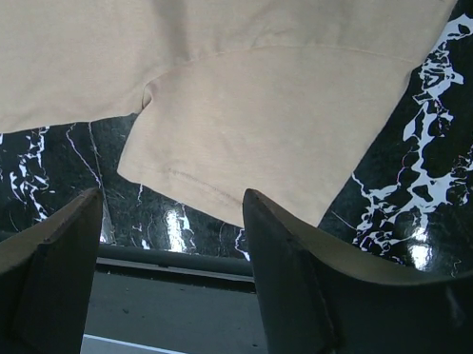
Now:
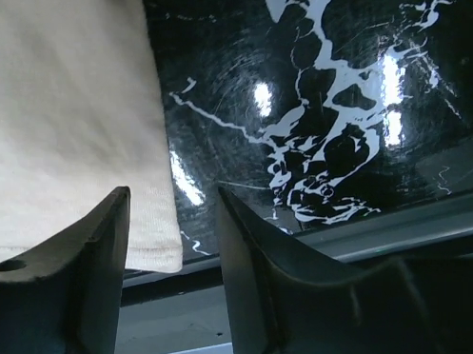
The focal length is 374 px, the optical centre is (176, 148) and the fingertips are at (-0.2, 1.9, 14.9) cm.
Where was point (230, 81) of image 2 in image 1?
[369, 159]
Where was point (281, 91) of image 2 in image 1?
[390, 173]
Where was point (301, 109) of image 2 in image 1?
[395, 187]
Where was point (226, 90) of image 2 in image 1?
[365, 162]
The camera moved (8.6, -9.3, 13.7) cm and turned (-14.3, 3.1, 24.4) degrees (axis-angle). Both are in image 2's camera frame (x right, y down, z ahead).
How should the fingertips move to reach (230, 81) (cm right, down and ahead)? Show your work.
Match in image 1: (369, 159)
Lens distortion: small
Without the rotation = (369, 159) rotated by (14.3, -3.1, -24.4) degrees = (321, -12)
Disparity in y = -12 - 81 = -93 px
Pixels from centre = -12 - 148 = -160 px
Depth = (focal length · move down - pixels from centre · move ahead) / disparity = (374 · (-9.3) - (-160) · 13.7) / (-93) = (-3478.2 - (-2192)) / (-93) = -1286.2 / (-93) = 13.8 cm
Right of the camera = (x - centre x) · depth / focal length = (230 - 176) · 13.8 / 374 = 2.0 cm
Down from the camera = (y - centre y) · depth / focal length = (81 - 148) · 13.8 / 374 = -2.5 cm
From the fingertips = (right, down, depth) - fingertips = (2.0, -2.5, 13.8) - (-0.2, 1.9, 14.9) = (2.2, -4.4, -1.1) cm
Between the fingers? no
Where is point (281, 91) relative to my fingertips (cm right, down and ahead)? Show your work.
Match in image 1: (390, 173)
Lens distortion: small
Without the rotation = (390, 173) rotated by (14.3, -3.1, -24.4) degrees = (344, -7)
Disparity in y = -7 - 91 = -98 px
Pixels from centre = -7 - 148 = -155 px
Depth = (focal length · move down - pixels from centre · move ahead) / disparity = (374 · (-9.3) - (-155) · 13.7) / (-98) = (-3478.2 - (-2123.5)) / (-98) = -1354.7 / (-98) = 13.8 cm
Right of the camera = (x - centre x) · depth / focal length = (281 - 176) · 13.8 / 374 = 3.9 cm
Down from the camera = (y - centre y) · depth / focal length = (91 - 148) · 13.8 / 374 = -2.1 cm
From the fingertips = (right, down, depth) - fingertips = (3.9, -2.1, 13.8) - (-0.2, 1.9, 14.9) = (4.1, -4.0, -1.1) cm
Between the fingers? no
